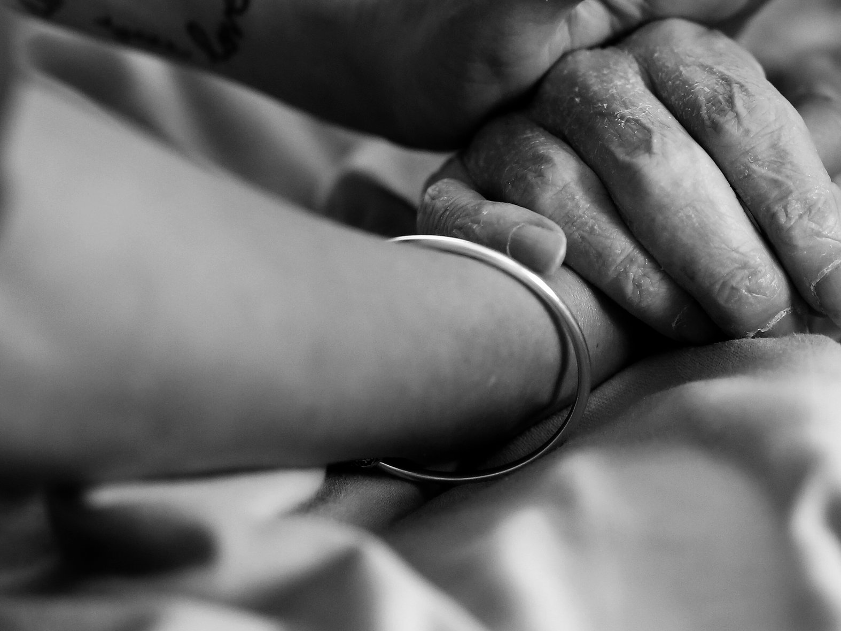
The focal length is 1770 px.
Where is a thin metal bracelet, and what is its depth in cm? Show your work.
Pixel: (561, 325)
Opposite edges: (487, 481), (516, 261)
Apparent span = sqrt((516 - 487)^2 + (481 - 261)^2) = 222 px
Real span ≈ 6.0 cm
Distance from the camera = focal length * real span / apparent span = 1770 * 6.0 / 222 = 47.8 cm
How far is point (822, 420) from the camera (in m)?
0.45
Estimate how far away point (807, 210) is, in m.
0.49
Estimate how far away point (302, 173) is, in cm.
69.1
